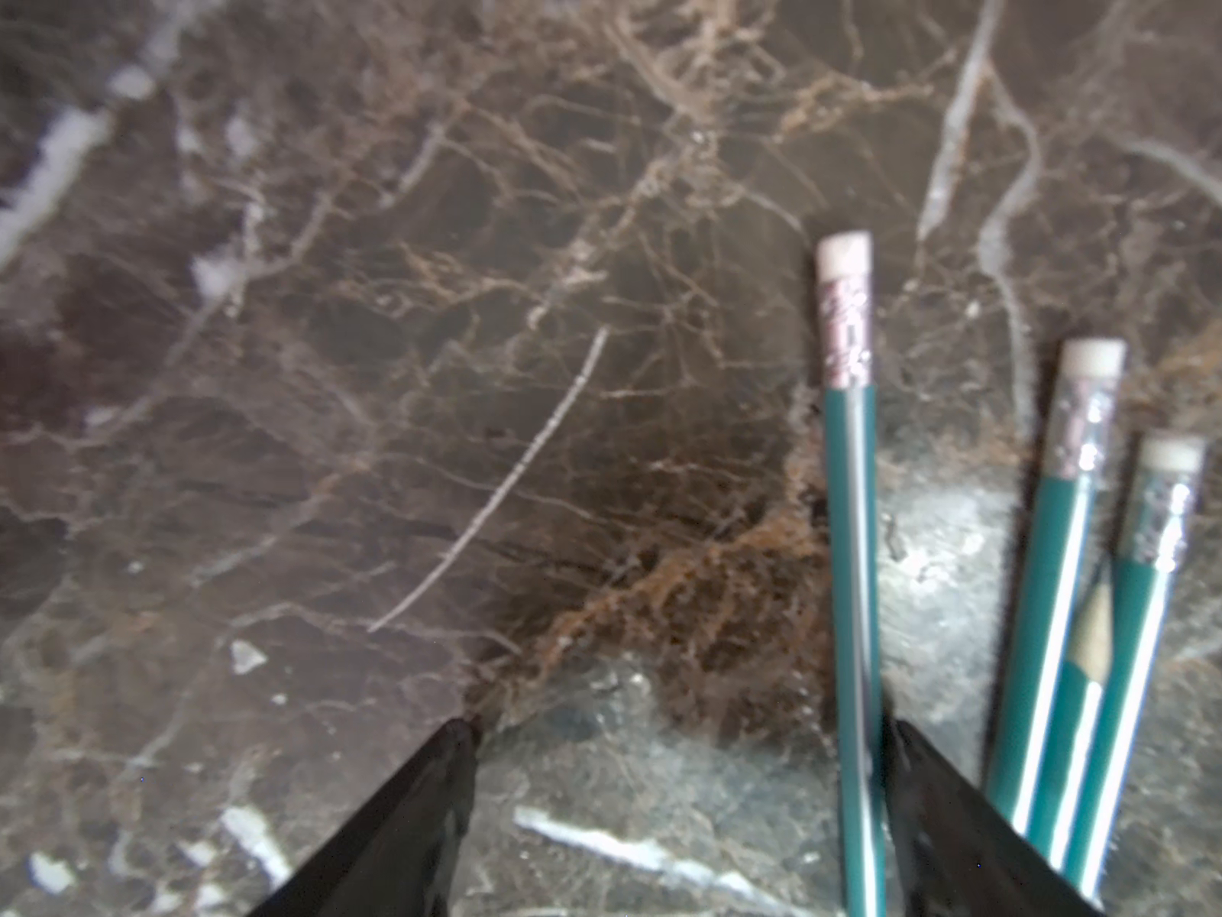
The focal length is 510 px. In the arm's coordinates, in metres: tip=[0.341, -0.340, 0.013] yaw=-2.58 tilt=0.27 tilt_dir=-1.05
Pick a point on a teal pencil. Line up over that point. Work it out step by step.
Teal pencil: pixel (1090, 371)
Going straight down, the gripper lands at: (674, 741)
Gap right in the picture ≈ 0.061 m
Gap up in the picture ≈ 0.065 m
Picture right, in the arm's axes = (cos(yaw), sin(yaw)) = (cos(-2.58), sin(-2.58)) = (-0.846, -0.533)
Picture up, in the arm's axes = (-sin(yaw), cos(yaw)) = (0.533, -0.846)
Move = gap right × picture right + gap up × picture up = 0.061 × (-0.846, -0.533) + 0.065 × (0.533, -0.846) = (-0.017, -0.088) m
New position = tip + move = (0.341, -0.340) + (-0.017, -0.088) = (0.324, -0.428) m
Length of the move = √((-0.017)² + (-0.088)²) = 0.090 m
Lined up before moving (within 0.02 m)? 0.090 ≥ 0.02, so no
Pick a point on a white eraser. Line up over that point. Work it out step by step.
White eraser: pixel (845, 253)
Going straight down, the gripper lands at: (674, 741)
Gap right in the picture ≈ 0.025 m
Gap up in the picture ≈ 0.081 m
Picture right, in the arm's axes = (cos(yaw), sin(yaw)) = (cos(-2.58), sin(-2.58)) = (-0.846, -0.533)
Picture up, in the arm's axes = (-sin(yaw), cos(yaw)) = (0.533, -0.846)
Move = gap right × picture right + gap up × picture up = 0.025 × (-0.846, -0.533) + 0.081 × (0.533, -0.846) = (0.022, -0.082) m
New position = tip + move = (0.341, -0.340) + (0.022, -0.082) = (0.363, -0.422) m
Length of the move = √(0.022² + (-0.082)²) = 0.085 m
Lined up before moving (within 0.02 m)? 0.085 ≥ 0.02, so no
